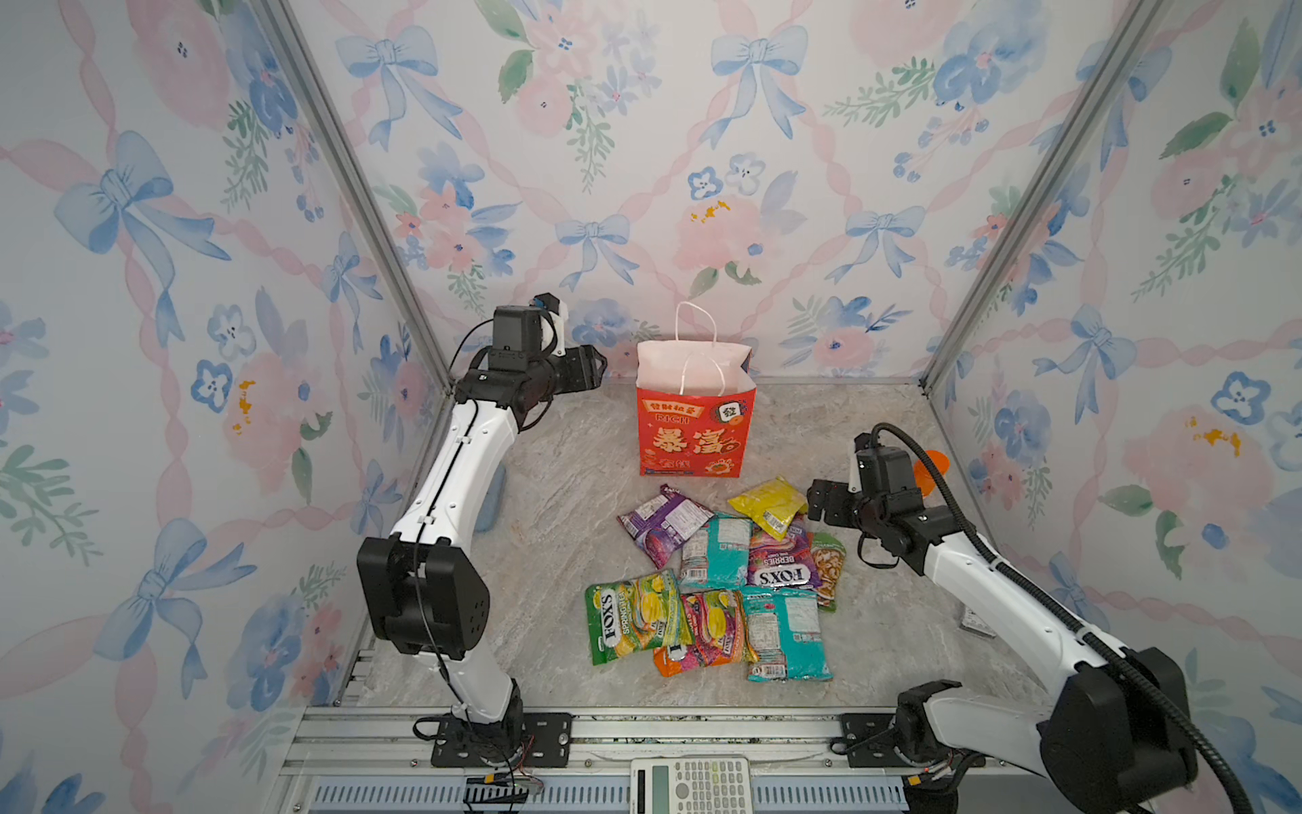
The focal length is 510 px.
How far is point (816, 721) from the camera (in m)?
0.784
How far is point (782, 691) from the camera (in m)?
0.804
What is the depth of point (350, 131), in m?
0.835
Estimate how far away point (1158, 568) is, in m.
0.682
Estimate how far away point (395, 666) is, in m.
0.821
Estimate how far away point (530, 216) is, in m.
0.955
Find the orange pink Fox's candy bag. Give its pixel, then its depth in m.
(714, 619), 0.840 m
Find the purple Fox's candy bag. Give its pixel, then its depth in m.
(791, 560), 0.900 m
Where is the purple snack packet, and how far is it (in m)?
(657, 526), 0.945 m
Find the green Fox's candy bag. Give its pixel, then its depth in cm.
(628, 616), 84.3 cm
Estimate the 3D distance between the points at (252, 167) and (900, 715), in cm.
113.4
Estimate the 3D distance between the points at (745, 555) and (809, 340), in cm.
55.2
